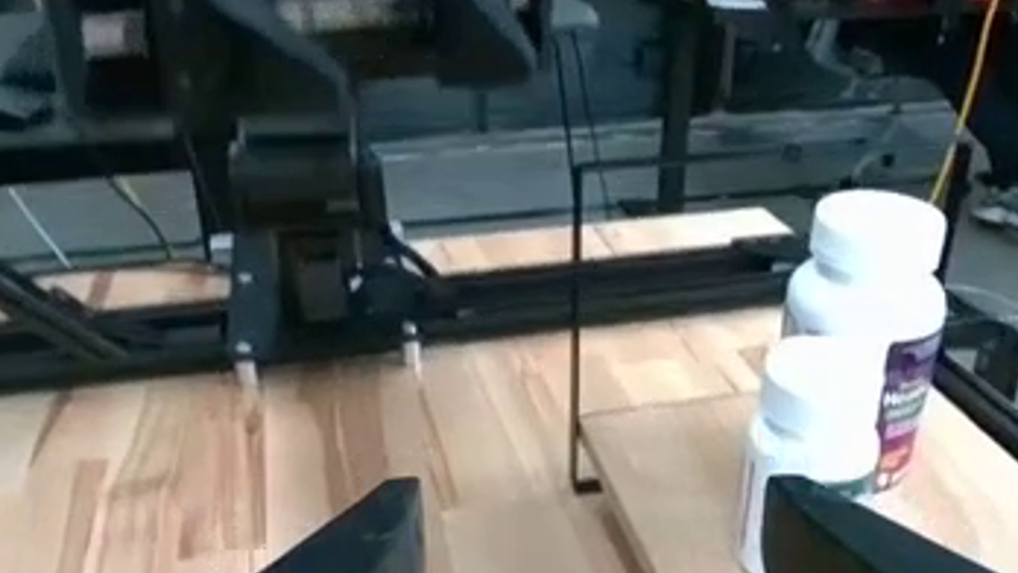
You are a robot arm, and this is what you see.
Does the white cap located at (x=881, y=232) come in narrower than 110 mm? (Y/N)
Y
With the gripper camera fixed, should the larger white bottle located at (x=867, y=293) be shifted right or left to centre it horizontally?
left
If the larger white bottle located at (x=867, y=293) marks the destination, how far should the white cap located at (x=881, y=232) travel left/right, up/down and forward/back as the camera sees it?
left by 6 mm, down by 25 mm, back by 1 mm
